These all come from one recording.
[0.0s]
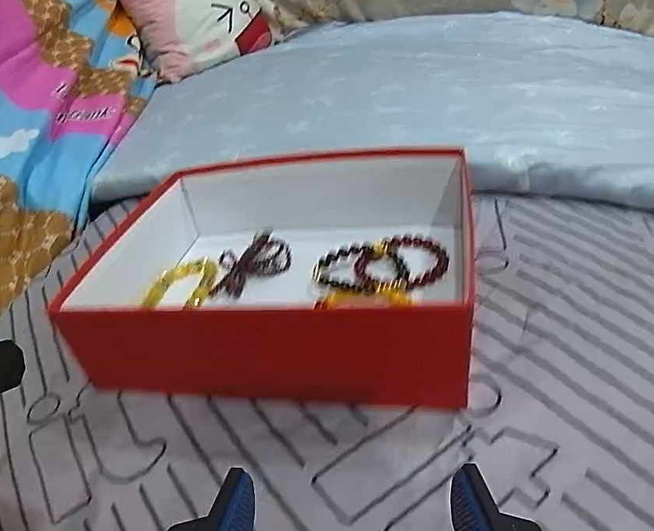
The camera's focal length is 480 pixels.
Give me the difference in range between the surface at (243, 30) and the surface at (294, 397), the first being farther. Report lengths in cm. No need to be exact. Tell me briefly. The surface at (243, 30) sits 76 centimeters further back.
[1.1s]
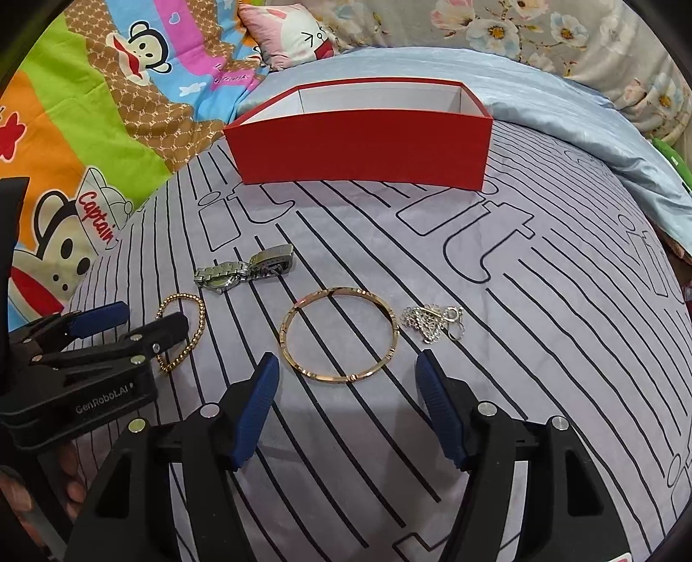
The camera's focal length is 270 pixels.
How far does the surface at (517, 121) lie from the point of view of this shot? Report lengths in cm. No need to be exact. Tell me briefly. Roughly 28 centimeters.
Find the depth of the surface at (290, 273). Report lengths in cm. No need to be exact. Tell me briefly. 17 centimeters or so.
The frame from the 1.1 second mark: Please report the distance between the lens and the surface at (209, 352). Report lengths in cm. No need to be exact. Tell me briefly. Looks like 14 centimeters.
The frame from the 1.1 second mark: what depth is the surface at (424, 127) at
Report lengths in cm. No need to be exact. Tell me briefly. Estimated at 16 centimeters.
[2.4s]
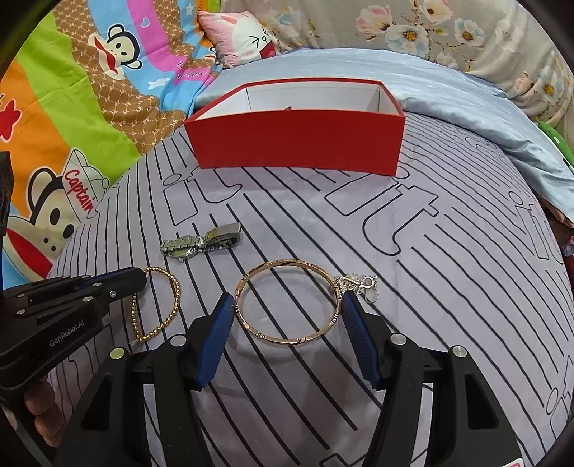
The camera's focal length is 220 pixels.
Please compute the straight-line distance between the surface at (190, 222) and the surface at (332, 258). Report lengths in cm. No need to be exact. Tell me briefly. Best guess: 13 centimeters.
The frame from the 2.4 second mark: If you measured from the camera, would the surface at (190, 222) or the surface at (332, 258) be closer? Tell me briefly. Looks like the surface at (332, 258).
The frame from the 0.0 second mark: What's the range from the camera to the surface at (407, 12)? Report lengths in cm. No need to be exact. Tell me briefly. 105 centimeters or so.
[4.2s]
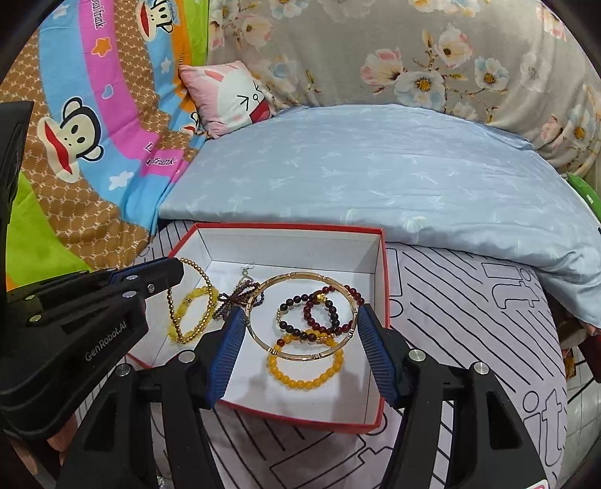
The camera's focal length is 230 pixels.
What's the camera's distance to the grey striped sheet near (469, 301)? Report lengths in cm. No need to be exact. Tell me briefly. The grey striped sheet near (469, 301) sits about 21 centimeters away.
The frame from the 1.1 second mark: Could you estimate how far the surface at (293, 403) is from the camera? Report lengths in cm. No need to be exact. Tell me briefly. Somewhere near 12 centimeters.
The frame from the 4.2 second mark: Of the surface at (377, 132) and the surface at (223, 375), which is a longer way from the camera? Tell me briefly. It's the surface at (377, 132).
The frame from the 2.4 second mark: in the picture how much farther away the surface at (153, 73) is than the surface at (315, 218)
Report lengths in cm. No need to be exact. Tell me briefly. Estimated 22 centimeters.
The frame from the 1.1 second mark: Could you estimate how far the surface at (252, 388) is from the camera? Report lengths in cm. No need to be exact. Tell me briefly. 9 centimeters or so.
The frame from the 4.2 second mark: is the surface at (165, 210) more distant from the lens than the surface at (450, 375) yes
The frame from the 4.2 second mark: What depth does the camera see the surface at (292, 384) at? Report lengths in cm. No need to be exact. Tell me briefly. It's about 18 centimeters away.
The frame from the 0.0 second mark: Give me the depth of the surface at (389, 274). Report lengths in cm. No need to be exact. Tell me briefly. The depth is 32 centimeters.
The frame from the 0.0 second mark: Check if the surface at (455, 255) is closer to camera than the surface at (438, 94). yes
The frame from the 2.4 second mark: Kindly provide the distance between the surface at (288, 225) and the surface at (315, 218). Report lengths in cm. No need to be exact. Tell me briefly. Roughly 2 centimeters.
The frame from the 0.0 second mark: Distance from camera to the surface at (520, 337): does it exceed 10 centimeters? yes
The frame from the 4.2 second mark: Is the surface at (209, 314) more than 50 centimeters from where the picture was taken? no
